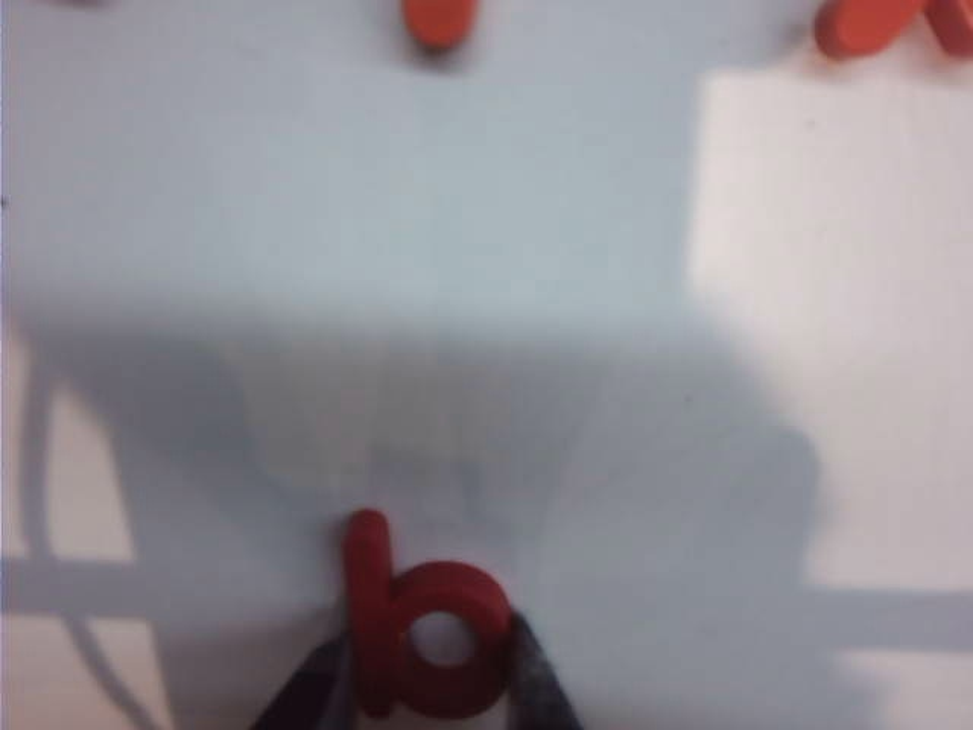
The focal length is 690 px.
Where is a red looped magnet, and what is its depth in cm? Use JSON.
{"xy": [386, 604], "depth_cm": 9.2}
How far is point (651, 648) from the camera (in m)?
0.101
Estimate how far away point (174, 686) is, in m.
0.106
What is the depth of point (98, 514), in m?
0.096
